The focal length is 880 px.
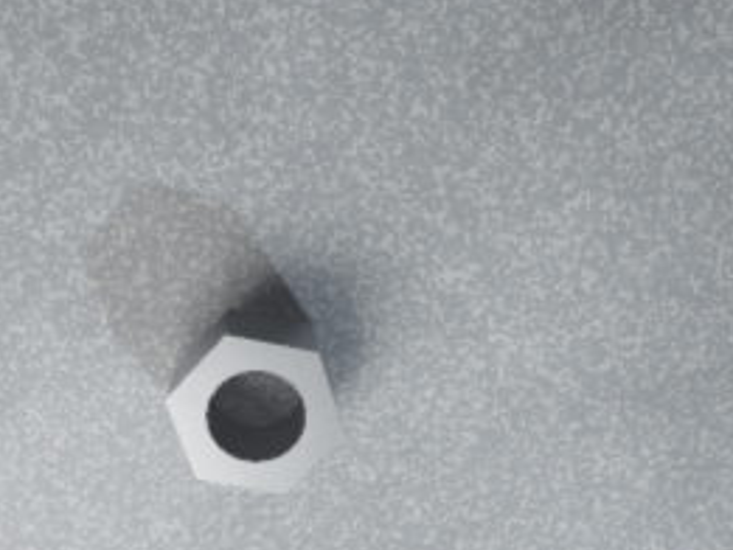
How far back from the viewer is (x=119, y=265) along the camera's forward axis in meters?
0.217

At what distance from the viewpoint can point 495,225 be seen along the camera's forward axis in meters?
0.225

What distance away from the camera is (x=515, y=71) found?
0.215 metres

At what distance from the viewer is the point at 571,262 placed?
0.229 meters

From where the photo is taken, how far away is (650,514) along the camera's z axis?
0.253 m

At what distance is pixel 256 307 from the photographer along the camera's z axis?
0.224 m

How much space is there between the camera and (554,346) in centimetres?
23.5
